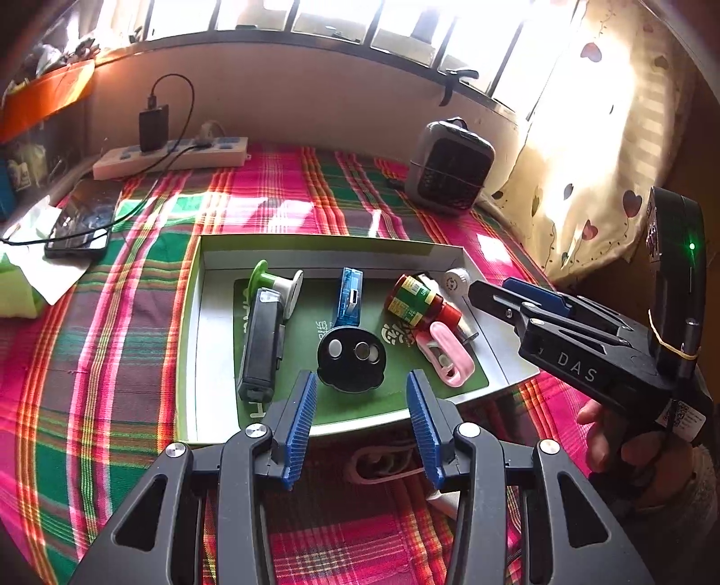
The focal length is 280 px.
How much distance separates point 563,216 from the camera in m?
0.46

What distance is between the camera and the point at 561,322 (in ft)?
0.38

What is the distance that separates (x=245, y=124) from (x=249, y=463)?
520 mm

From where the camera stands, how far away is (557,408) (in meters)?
0.21

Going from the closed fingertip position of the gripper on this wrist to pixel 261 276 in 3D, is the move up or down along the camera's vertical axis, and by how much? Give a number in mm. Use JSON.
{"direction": "up", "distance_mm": 54}

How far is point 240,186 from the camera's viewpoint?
299 millimetres

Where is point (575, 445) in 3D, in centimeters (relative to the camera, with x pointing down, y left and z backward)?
(13.7, -21.2, -18.4)

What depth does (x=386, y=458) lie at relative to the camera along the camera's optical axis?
137 mm

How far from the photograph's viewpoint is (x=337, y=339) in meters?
0.17

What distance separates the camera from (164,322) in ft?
0.53

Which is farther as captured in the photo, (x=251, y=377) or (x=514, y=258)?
(x=514, y=258)

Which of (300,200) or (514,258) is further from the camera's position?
(514,258)

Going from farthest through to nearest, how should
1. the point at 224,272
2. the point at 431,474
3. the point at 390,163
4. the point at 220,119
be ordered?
1. the point at 390,163
2. the point at 220,119
3. the point at 224,272
4. the point at 431,474

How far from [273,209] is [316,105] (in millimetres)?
281

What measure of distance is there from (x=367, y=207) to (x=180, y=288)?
0.803 feet

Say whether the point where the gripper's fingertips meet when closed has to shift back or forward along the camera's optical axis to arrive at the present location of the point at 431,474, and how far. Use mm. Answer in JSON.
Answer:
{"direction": "back", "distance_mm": 59}

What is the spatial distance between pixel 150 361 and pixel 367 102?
51.3 centimetres

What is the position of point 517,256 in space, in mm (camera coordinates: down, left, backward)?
(-81, -259, -398)

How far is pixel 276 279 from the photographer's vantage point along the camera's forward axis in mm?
179

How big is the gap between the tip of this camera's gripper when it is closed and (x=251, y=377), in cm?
5.5

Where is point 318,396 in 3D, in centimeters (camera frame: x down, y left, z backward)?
(5.6, 2.5, -16.4)

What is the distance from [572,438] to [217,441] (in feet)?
0.99

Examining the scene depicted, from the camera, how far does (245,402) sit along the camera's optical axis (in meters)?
0.15

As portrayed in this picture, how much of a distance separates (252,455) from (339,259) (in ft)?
0.61

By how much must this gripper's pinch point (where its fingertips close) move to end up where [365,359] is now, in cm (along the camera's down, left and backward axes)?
(-0.2, -0.4, -3.8)

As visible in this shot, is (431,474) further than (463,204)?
No

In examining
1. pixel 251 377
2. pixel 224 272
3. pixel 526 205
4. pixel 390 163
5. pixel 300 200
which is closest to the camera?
pixel 251 377
